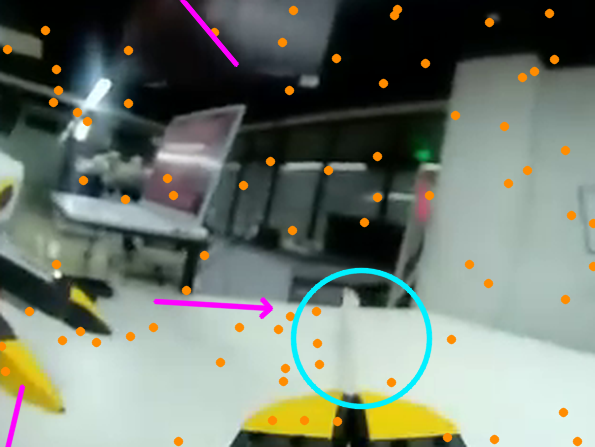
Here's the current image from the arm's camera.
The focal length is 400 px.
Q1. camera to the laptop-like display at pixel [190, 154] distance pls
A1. 838 millimeters.

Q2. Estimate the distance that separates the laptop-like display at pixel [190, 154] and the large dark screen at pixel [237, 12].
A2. 322 millimeters.

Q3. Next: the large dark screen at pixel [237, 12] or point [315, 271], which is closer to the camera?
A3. The large dark screen at pixel [237, 12].

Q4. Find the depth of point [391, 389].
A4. 479 millimeters.

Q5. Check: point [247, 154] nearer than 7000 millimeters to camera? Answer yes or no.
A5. Yes.

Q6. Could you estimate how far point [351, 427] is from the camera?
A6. 104 millimeters.

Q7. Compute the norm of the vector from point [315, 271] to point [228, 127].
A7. 2019 millimeters.

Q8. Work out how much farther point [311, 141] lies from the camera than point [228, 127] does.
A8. 4183 millimeters.

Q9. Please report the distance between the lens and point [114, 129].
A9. 4741 millimeters.

